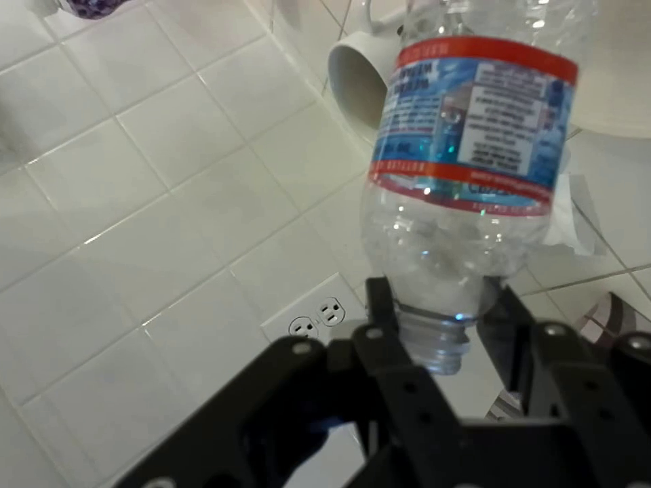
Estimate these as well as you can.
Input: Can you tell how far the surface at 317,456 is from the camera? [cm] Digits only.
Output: 52.8
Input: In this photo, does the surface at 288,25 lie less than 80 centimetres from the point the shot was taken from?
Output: yes
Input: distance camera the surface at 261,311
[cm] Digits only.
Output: 56.1
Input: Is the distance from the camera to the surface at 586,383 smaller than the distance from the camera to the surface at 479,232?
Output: yes
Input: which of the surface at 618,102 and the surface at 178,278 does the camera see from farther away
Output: surface at 178,278
